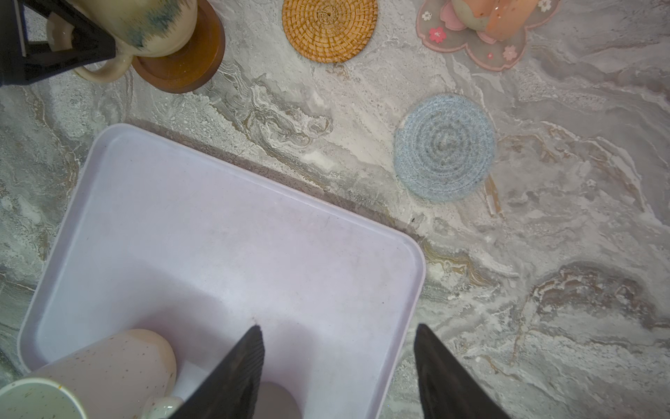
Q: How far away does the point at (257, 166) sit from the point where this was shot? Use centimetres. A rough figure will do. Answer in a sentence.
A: The estimated depth of the point at (257, 166) from the camera is 26cm.
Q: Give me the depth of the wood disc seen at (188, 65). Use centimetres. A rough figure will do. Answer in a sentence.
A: From the lens, the wood disc seen at (188, 65) is about 26cm away.
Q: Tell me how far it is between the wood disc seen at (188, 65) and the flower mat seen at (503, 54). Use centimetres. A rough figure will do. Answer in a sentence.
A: The segment joining the wood disc seen at (188, 65) and the flower mat seen at (503, 54) has a length of 35cm.
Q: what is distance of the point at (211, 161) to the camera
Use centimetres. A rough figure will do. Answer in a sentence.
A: In this image, the depth of the point at (211, 161) is roughly 26cm.
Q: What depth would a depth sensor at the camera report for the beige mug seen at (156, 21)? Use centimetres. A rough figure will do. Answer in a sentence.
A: As far as I can tell, the beige mug seen at (156, 21) is 20cm from the camera.
